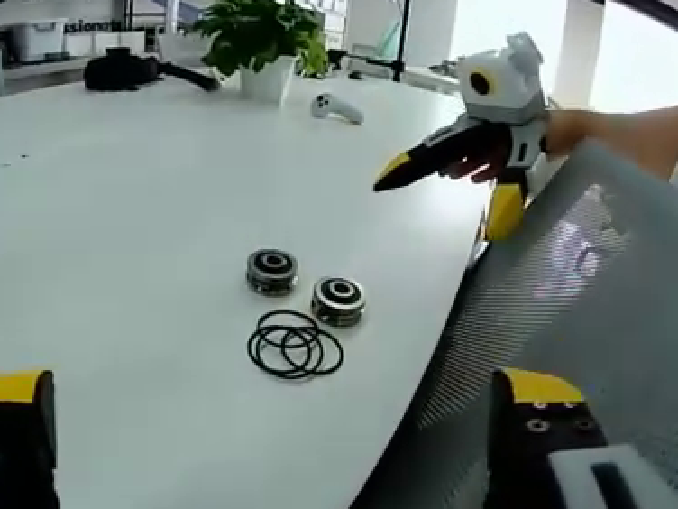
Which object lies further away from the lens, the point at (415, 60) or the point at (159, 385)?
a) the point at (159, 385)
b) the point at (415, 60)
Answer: b)
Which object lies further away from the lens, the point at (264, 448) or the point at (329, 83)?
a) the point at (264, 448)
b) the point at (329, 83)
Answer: b)
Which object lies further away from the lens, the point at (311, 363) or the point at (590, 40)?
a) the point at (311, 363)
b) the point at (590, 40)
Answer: b)
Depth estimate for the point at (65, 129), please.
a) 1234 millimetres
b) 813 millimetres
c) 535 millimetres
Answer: c)
